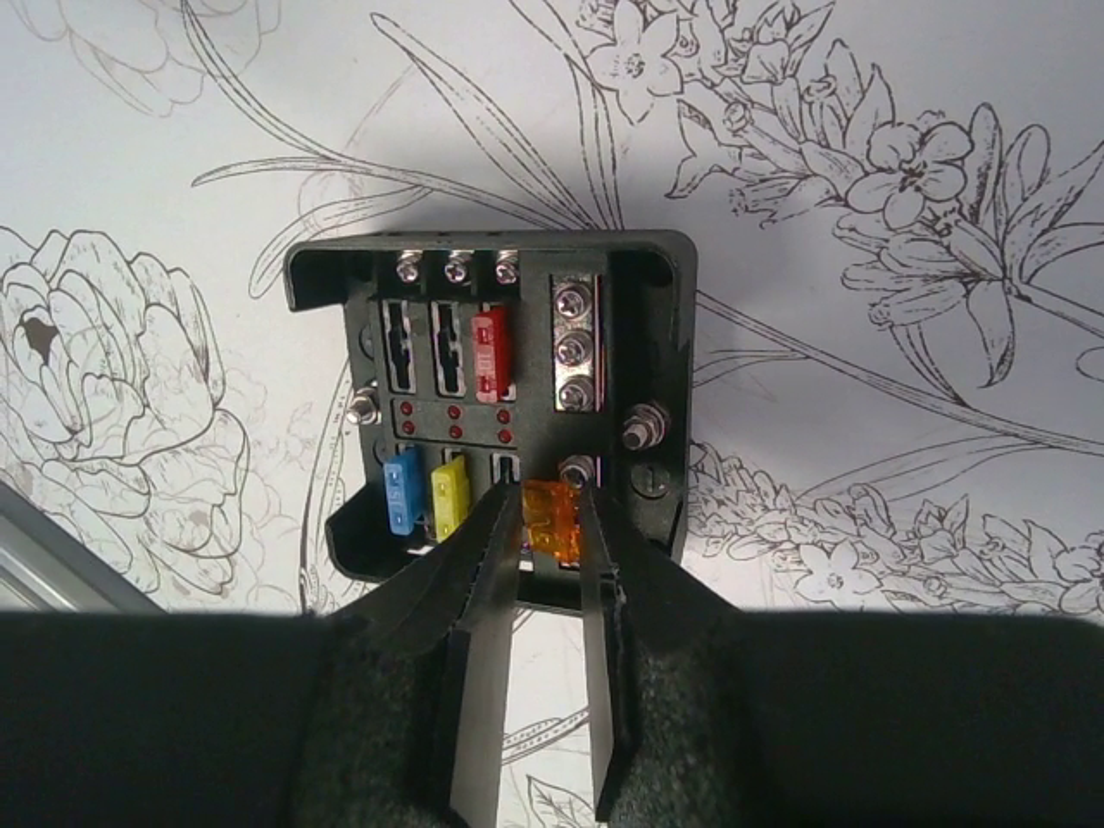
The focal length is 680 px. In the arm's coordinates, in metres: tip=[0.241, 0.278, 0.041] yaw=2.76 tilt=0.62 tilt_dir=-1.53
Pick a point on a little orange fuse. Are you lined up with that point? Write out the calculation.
Little orange fuse: at (549, 508)
Spot straight below the gripper: (538, 490)
Gap right in the image ≈ 0.003 m
Gap up in the image ≈ -0.004 m
Image right, in the arm's axes = (cos(yaw), sin(yaw)) = (cos(2.76), sin(2.76)) = (-0.928, 0.372)
Image up, in the arm's axes = (-sin(yaw), cos(yaw)) = (-0.372, -0.928)
Move = gap right × image right + gap up × image up = 0.003 × (-0.928, 0.372) + (-0.004) × (-0.372, -0.928) = (-0.001, 0.005) m
New position = tip + move = (0.241, 0.278) + (-0.001, 0.005) = (0.240, 0.283) m
Distance to move = √((-0.001)² + 0.005²) = 0.005 m
Lined up (within 0.02 m)? 0.005 < 0.02, so yes
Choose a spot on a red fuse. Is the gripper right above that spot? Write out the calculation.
Red fuse: at (489, 326)
Spot straight below the gripper: (538, 490)
Gap right in the image ≈ -0.009 m
Gap up in the image ≈ 0.038 m
Image right, in the arm's axes = (cos(yaw), sin(yaw)) = (cos(2.76), sin(2.76)) = (-0.928, 0.372)
Image up, in the arm's axes = (-sin(yaw), cos(yaw)) = (-0.372, -0.928)
Move = gap right × image right + gap up × image up = -0.009 × (-0.928, 0.372) + 0.038 × (-0.372, -0.928) = (-0.006, -0.039) m
New position = tip + move = (0.241, 0.278) + (-0.006, -0.039) = (0.235, 0.239) m
Distance to move = √((-0.006)² + (-0.039)²) = 0.039 m
Lined up (within 0.02 m)? 0.039 ≥ 0.02, so no
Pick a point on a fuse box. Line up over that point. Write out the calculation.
Fuse box: at (523, 357)
Spot straight below the gripper: (538, 490)
Gap right in the image ≈ -0.003 m
Gap up in the image ≈ 0.030 m
Image right, in the arm's axes = (cos(yaw), sin(yaw)) = (cos(2.76), sin(2.76)) = (-0.928, 0.372)
Image up, in the arm's axes = (-sin(yaw), cos(yaw)) = (-0.372, -0.928)
Move = gap right × image right + gap up × image up = -0.003 × (-0.928, 0.372) + 0.030 × (-0.372, -0.928) = (-0.008, -0.029) m
New position = tip + move = (0.241, 0.278) + (-0.008, -0.029) = (0.233, 0.249) m
Distance to move = √((-0.008)² + (-0.029)²) = 0.030 m
Already lined up (within 0.02 m)? 0.030 ≥ 0.02, so no
